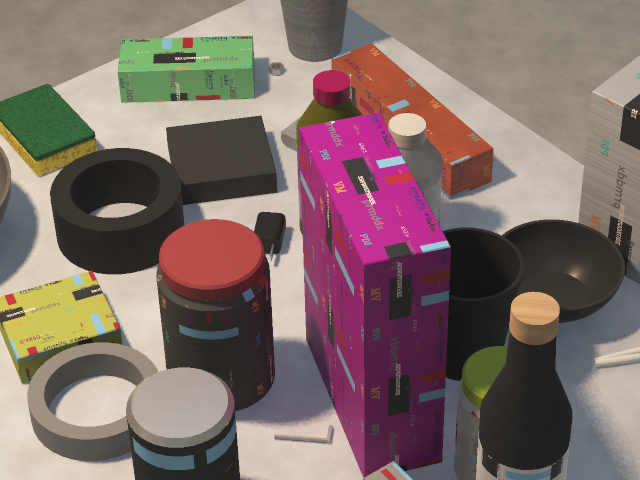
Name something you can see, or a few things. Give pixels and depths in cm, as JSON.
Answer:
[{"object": "plug", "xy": [271, 231], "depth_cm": 145.3}]

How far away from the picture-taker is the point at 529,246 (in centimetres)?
143.1

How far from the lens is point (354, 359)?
1219 mm

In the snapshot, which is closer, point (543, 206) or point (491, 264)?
point (491, 264)

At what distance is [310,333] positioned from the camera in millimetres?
1359

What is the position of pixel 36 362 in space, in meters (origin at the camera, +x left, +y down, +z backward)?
(0.219, 0.095, -1.344)

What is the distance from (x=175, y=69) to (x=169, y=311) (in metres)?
0.397

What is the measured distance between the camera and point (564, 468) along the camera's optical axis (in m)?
1.147

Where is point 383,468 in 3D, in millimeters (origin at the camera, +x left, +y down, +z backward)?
(-44, 157, -1191)

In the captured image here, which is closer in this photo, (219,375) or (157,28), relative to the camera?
(219,375)

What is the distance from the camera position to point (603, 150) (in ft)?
4.506

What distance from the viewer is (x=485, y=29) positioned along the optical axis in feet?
9.656

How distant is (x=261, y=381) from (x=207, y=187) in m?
0.247

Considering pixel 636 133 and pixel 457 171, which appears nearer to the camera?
pixel 636 133

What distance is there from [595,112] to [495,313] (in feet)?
0.619

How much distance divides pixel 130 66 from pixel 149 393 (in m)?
0.497

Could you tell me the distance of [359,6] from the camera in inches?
118.22

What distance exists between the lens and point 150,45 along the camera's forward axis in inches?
64.21
